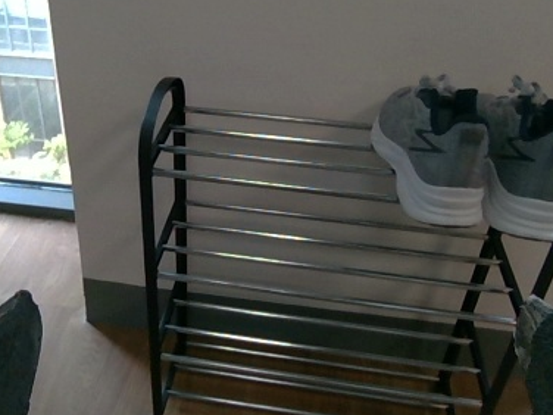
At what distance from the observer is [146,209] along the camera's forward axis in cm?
69.4

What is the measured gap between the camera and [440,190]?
59.6cm

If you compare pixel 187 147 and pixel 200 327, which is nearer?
pixel 187 147

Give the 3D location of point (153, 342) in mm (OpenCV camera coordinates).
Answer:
(-183, 200, 864)

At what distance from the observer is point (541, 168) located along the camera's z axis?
55.8 centimetres

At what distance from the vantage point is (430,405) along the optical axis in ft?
3.158

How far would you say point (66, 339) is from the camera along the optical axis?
3.402ft

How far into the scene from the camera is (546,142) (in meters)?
0.554

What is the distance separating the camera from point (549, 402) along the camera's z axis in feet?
0.308

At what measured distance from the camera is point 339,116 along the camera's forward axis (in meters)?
0.794

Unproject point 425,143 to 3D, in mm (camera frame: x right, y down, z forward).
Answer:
(147, -64, 599)

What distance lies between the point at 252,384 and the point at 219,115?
459 mm

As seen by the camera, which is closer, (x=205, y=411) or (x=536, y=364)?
(x=536, y=364)

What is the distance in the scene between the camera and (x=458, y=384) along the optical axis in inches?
39.85

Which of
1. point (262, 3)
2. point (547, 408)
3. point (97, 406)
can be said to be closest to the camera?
point (547, 408)

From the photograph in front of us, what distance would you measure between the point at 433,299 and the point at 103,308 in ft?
1.898

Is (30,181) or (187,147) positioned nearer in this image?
(187,147)

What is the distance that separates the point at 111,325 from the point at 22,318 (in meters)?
1.038

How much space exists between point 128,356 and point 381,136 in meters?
0.613

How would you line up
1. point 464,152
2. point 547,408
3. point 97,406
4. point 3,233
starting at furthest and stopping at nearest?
point 3,233
point 97,406
point 464,152
point 547,408

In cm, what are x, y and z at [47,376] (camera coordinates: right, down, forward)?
(-38.9, 28.7, 97.1)

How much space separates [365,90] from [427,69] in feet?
0.259

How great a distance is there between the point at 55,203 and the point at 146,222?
0.738 meters
